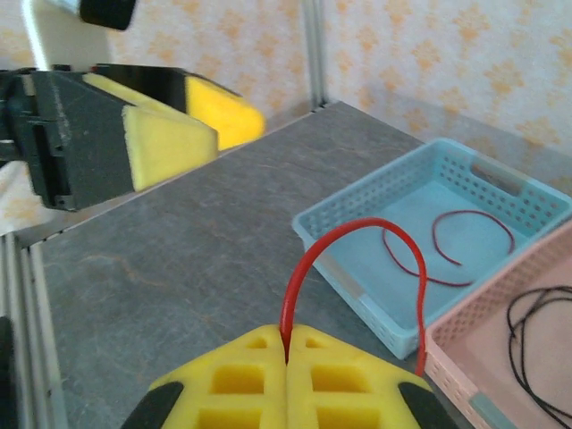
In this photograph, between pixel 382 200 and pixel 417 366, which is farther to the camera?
pixel 382 200

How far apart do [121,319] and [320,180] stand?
0.391m

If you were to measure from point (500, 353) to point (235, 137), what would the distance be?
0.372 meters

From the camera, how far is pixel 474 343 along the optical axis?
15.61 inches

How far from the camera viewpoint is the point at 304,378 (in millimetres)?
65

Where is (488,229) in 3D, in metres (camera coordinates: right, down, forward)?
(0.291, 0.026, 0.508)

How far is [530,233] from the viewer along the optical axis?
1.579 ft

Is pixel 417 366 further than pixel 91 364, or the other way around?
pixel 91 364

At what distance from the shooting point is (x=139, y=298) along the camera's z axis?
0.508 meters

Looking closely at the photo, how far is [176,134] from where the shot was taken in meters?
0.148

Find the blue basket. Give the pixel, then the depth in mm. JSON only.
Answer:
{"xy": [357, 258], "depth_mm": 503}

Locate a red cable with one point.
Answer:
[288, 308]

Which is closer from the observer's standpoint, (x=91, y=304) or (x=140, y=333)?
(x=140, y=333)

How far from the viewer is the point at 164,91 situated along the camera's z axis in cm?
23.5

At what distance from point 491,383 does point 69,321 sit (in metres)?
0.545

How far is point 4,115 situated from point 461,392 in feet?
1.263

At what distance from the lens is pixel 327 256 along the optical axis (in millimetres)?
412

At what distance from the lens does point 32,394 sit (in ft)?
1.411

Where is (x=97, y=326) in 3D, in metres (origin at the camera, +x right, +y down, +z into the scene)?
(-0.268, 0.161, 0.484)
